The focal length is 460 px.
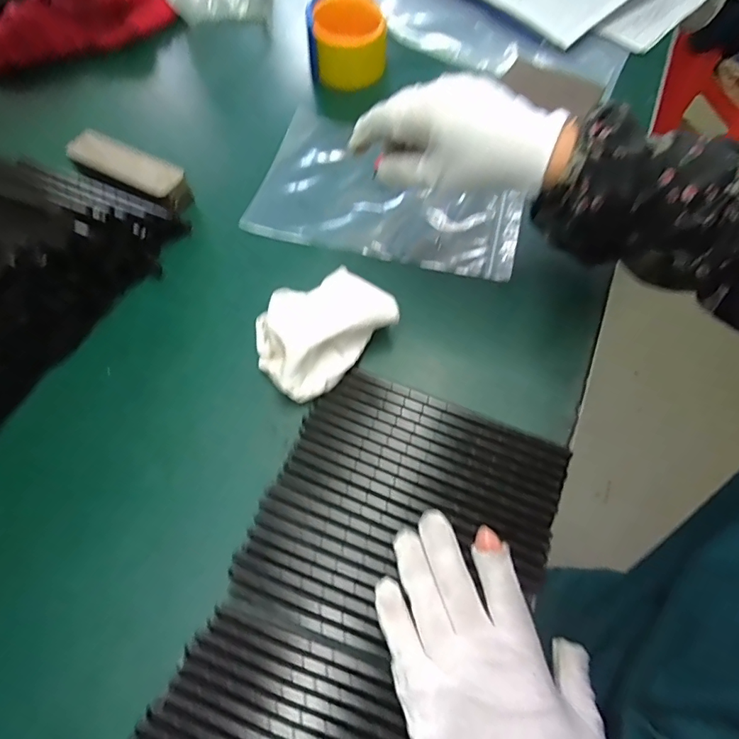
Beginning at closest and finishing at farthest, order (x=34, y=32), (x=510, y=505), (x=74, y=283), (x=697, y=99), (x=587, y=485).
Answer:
(x=510, y=505) < (x=74, y=283) < (x=34, y=32) < (x=587, y=485) < (x=697, y=99)

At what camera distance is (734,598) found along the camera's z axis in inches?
7.87

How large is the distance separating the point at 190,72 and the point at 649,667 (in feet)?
2.57

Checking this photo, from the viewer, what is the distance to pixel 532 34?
0.55 m

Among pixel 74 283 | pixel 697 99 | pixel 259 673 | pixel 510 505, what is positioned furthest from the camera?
pixel 697 99

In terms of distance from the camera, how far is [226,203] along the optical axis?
0.74 meters

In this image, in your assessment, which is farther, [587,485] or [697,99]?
[697,99]

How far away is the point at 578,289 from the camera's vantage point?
35.9 cm

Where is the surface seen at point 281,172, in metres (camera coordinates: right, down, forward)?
(-0.088, -0.195, 0.458)

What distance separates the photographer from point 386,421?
321 millimetres

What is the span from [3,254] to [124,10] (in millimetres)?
442

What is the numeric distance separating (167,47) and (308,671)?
712 millimetres

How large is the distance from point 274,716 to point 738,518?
0.840 ft

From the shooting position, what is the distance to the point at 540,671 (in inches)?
9.19

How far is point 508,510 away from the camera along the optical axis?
29.0 cm

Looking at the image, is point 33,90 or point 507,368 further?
point 33,90

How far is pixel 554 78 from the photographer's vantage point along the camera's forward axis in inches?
18.58

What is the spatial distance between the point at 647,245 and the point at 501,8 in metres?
0.46

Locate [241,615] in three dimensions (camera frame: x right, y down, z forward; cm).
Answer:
(-7.5, 14.4, 26.8)

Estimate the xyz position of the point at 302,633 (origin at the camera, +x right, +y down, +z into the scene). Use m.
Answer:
(-0.038, 0.151, 0.263)

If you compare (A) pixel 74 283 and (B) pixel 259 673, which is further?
(A) pixel 74 283

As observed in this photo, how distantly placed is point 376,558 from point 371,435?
0.08 meters

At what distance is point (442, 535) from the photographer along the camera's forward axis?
0.901 ft
